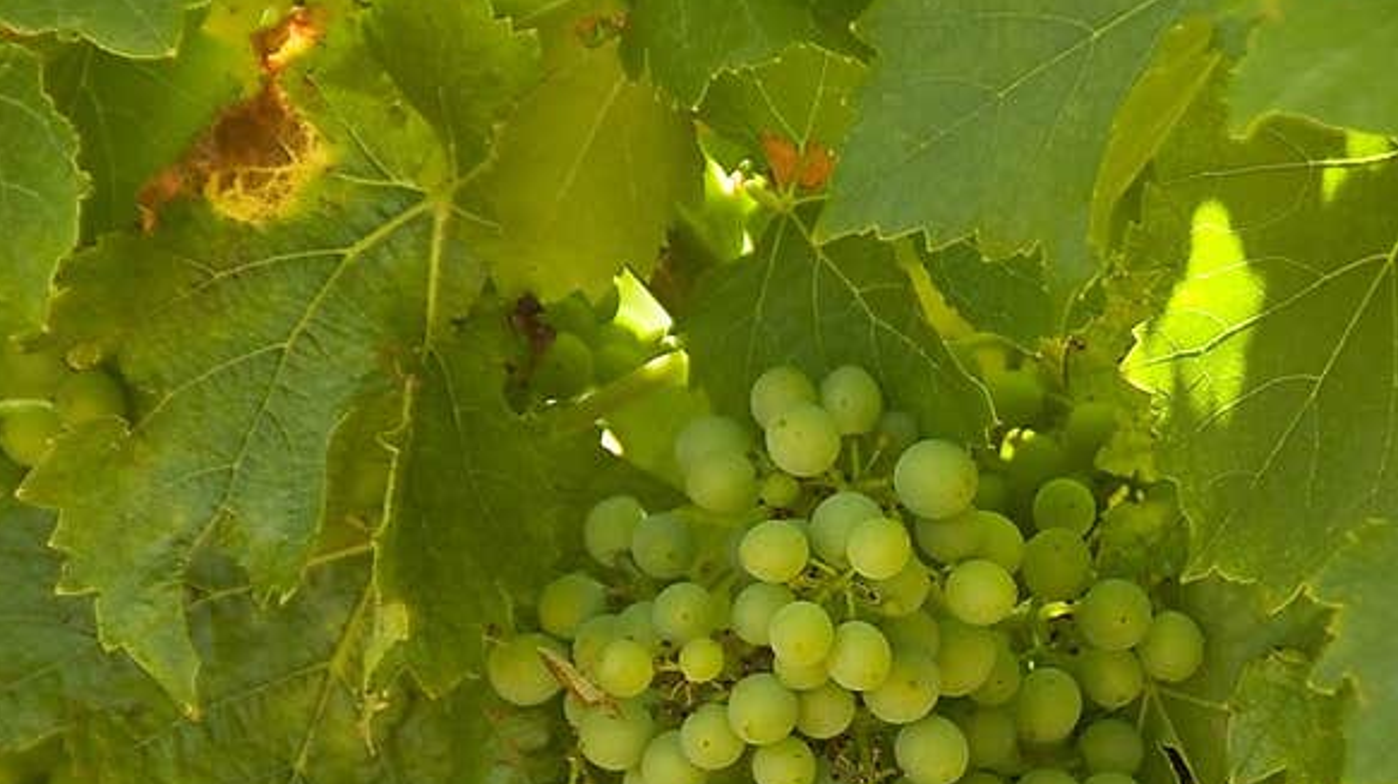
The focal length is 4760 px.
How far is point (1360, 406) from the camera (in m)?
0.882
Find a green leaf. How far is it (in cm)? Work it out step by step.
Location: (293, 336)
Endpoints: (113, 641), (485, 5)
Span in pixels = √((485 - 113)² + (641 - 5)²) = 737 px
Actual span ≈ 14.8 cm
Depth = focal length × actual span / span in pixels = 4760 × 14.8 / 737 = 95.6 cm
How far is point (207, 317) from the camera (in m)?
0.952
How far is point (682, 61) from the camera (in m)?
0.946
